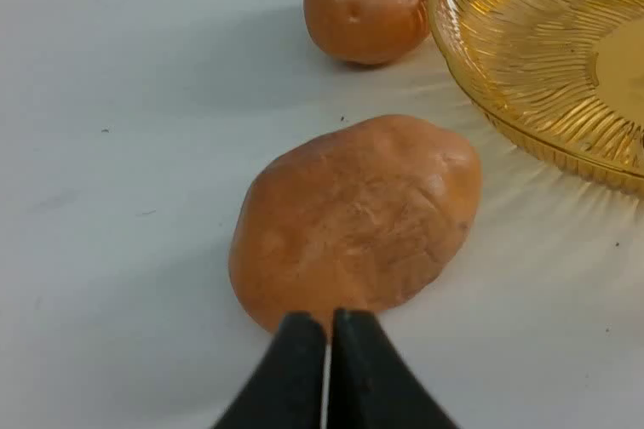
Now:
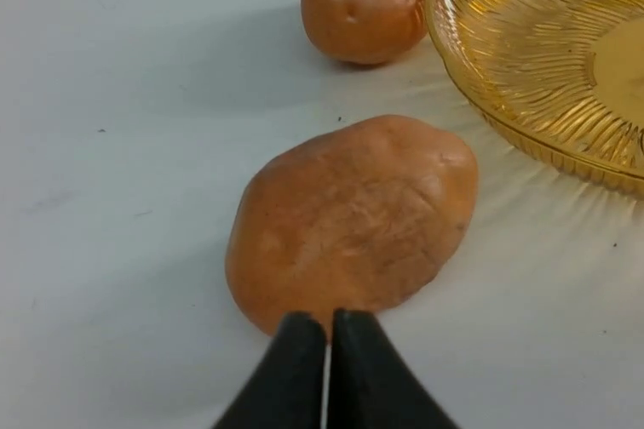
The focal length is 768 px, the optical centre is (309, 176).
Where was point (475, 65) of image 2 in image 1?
[478, 65]
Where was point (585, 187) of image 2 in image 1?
[588, 186]
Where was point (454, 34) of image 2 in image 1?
[457, 34]
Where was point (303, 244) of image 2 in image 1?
[307, 243]
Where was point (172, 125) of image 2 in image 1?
[175, 125]
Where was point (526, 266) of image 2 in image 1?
[528, 266]
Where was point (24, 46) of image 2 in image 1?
[28, 46]
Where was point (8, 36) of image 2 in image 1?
[11, 36]
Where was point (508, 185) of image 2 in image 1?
[510, 185]
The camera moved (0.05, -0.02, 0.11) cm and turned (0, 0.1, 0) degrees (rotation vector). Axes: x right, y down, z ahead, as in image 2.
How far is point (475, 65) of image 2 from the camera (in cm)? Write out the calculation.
Match in image 1: (478, 65)
Lens distortion: small
Corrected for the turn = (478, 65) rotated by (0, -0.1, 0) degrees = (477, 65)
Parallax in x = 477 - 475 = 2 px, too small to triangulate
Depth ~ 34.2 cm
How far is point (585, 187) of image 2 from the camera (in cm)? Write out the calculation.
Match in image 1: (588, 186)
Lens distortion: small
Corrected for the turn = (588, 186) rotated by (0, -0.1, 0) degrees = (586, 186)
Parallax in x = 586 - 585 = 1 px, too small to triangulate
Depth ~ 31.3 cm
